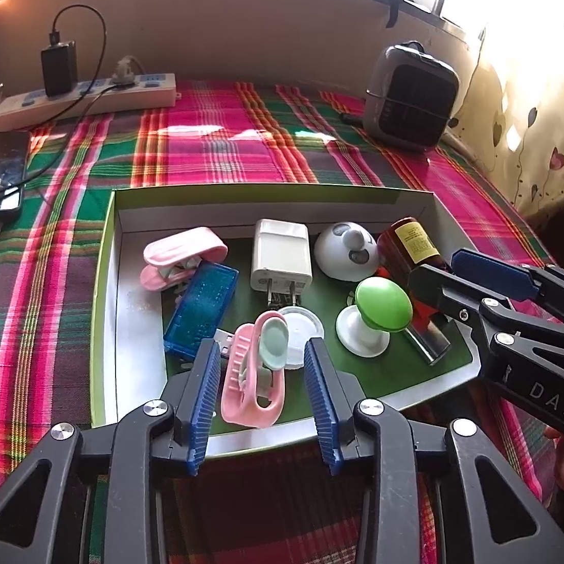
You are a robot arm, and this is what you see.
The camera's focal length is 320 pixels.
Hey, how would you shift the pink clip at column 171, row 258 so it ends up where the white charger at column 281, row 256 is? Use the camera's left/right, up/down and forward/back. Give it in cm. Right 5.7 centimetres, up 0.2 centimetres, forward 2.0 centimetres
If the gripper fingers can only open to 5 centimetres, is the white charger too wide to fit between them? Yes or no? No
